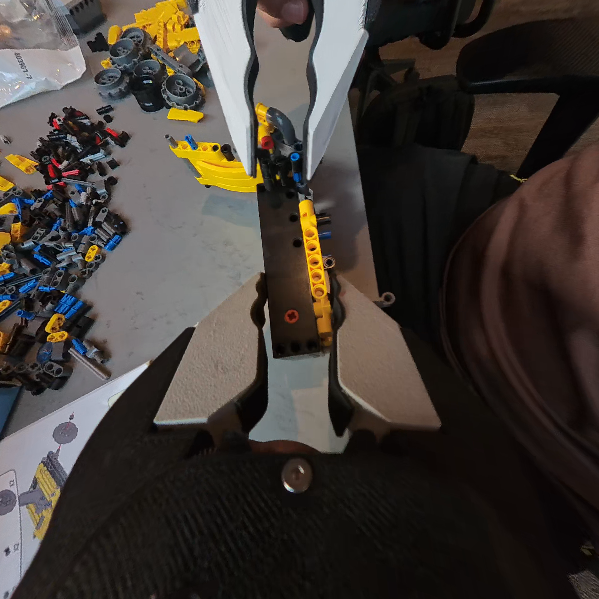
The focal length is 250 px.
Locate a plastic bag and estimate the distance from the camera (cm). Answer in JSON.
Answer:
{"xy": [32, 48], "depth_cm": 28.0}

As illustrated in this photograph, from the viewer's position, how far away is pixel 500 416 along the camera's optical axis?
0.734 feet

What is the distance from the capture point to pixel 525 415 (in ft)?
0.655

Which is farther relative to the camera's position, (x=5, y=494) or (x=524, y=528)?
(x=5, y=494)

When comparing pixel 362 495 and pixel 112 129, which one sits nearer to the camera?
pixel 362 495

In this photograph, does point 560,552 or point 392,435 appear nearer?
point 392,435

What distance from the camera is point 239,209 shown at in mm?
228

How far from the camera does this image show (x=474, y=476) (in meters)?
0.053

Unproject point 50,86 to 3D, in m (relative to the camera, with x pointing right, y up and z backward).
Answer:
(-0.287, 0.245, -0.289)

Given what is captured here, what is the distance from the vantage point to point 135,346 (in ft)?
0.623

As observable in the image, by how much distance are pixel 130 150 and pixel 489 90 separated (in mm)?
392

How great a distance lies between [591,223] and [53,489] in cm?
38.4

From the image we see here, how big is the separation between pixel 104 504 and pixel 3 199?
33.0 cm

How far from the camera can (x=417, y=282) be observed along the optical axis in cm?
29.6

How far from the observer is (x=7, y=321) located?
20.2 cm

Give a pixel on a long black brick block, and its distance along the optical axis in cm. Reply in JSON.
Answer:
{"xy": [285, 259], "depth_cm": 13.7}

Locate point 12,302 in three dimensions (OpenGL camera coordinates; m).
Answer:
(-0.234, -0.002, -0.205)

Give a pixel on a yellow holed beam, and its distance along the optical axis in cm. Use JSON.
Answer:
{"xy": [314, 259], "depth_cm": 13.0}

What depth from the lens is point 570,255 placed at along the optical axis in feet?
0.551

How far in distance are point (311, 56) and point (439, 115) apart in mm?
722
